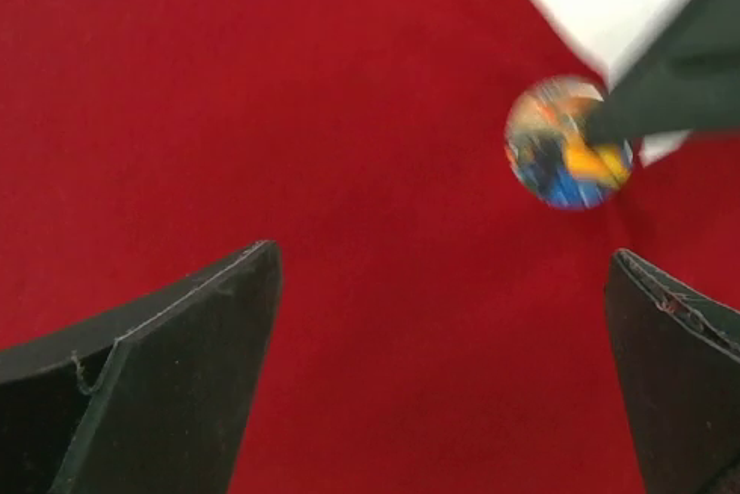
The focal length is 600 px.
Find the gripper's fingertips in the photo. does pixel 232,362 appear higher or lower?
Lower
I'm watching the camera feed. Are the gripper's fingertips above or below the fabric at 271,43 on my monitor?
Below
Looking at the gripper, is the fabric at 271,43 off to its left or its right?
Left
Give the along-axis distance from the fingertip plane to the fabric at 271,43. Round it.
22 centimetres
